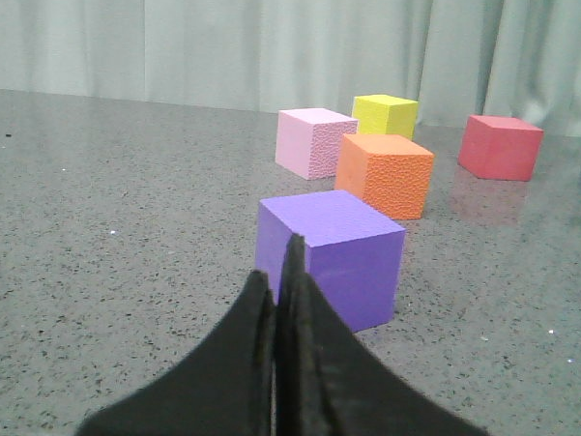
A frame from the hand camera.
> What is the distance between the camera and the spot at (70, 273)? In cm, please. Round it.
29 cm
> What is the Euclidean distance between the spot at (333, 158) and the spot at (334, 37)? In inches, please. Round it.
13 in
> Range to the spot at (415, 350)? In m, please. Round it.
0.26 m
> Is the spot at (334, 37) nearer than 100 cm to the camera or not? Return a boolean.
true
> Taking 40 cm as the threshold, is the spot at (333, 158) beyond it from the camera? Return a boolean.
true
